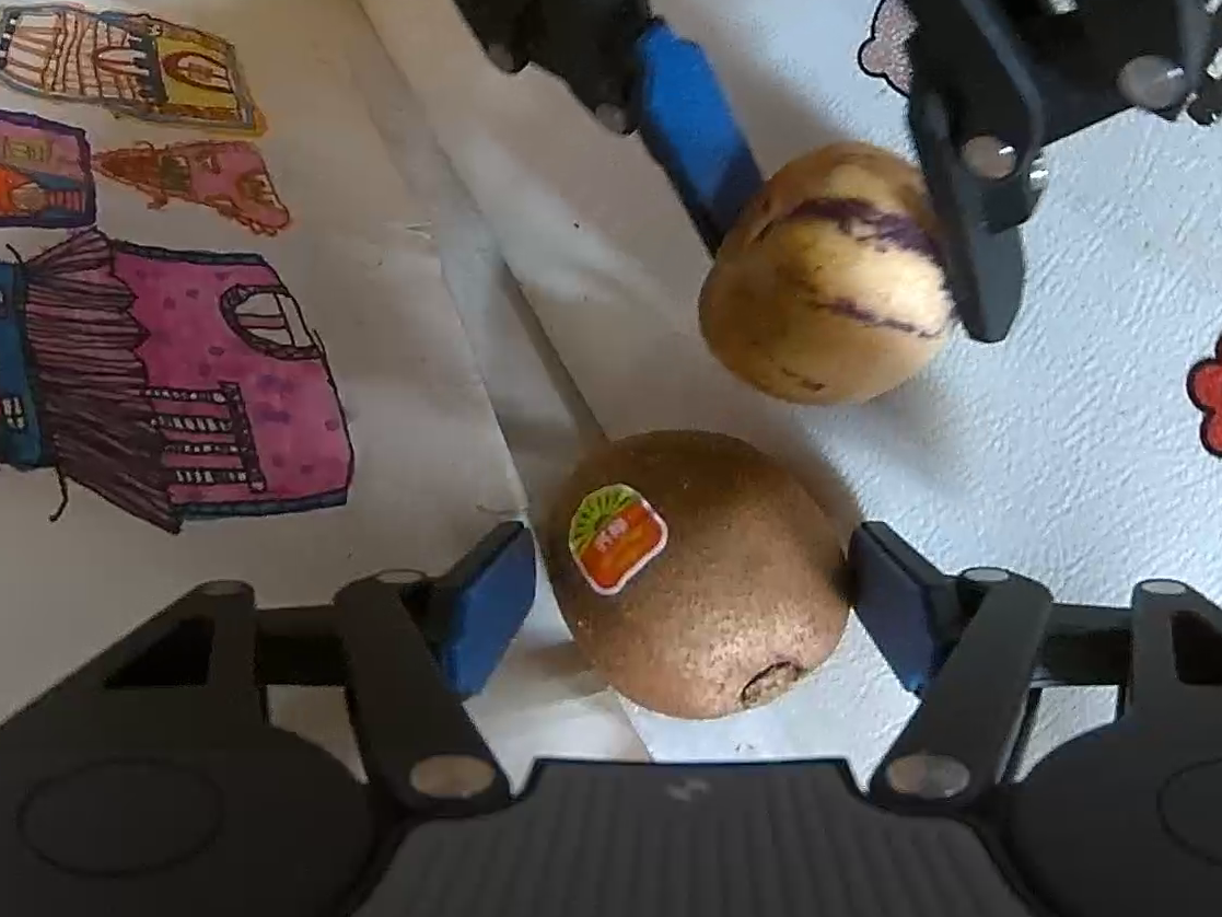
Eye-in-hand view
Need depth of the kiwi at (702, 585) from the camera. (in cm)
Close to 14 centimetres.
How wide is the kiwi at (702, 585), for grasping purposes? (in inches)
2 inches
